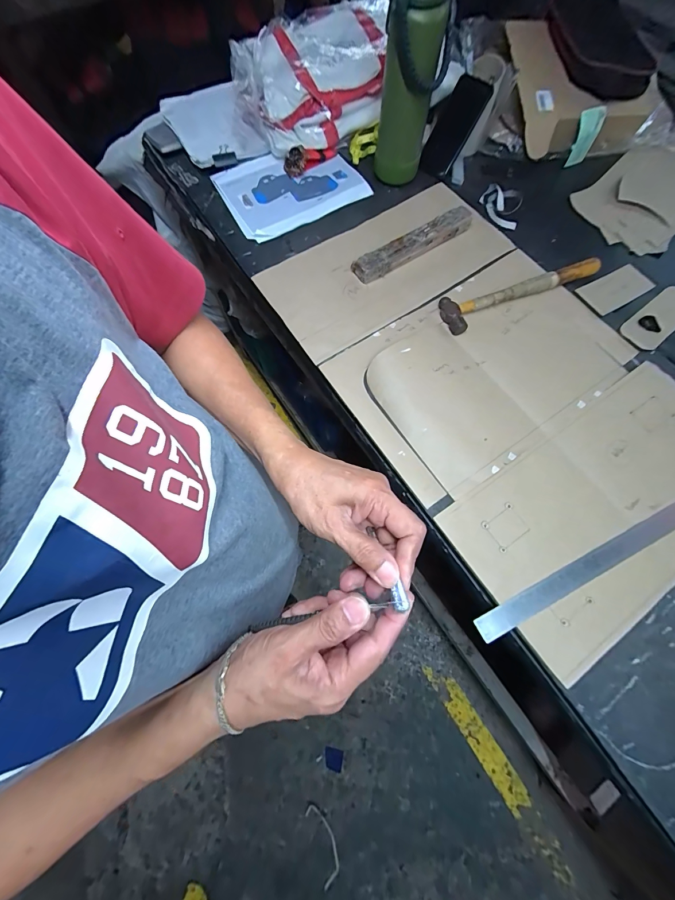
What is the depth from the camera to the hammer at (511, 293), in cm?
60.5
